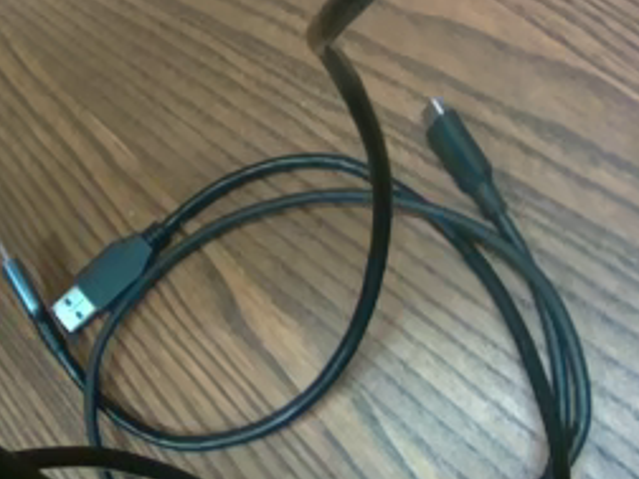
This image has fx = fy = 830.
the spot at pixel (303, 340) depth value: 0.266 meters
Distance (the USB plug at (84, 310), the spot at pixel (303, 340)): 0.077 meters
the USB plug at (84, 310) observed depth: 0.278 meters
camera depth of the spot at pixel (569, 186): 0.269 meters
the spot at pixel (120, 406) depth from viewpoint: 0.269 meters
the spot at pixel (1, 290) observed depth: 0.292 meters
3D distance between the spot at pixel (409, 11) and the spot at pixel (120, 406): 0.167 meters
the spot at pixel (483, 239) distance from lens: 0.265 meters
